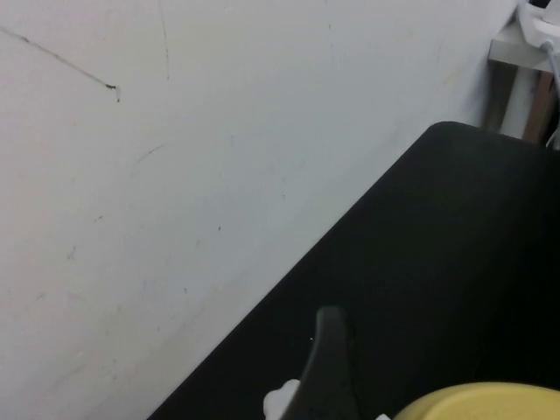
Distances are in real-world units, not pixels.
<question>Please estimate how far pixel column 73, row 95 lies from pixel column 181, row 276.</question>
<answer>It's about 16.7 centimetres.</answer>
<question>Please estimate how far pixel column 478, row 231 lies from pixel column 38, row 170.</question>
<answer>It's about 45.3 centimetres.</answer>
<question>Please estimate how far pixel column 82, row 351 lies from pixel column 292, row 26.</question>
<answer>It's about 26.2 centimetres.</answer>
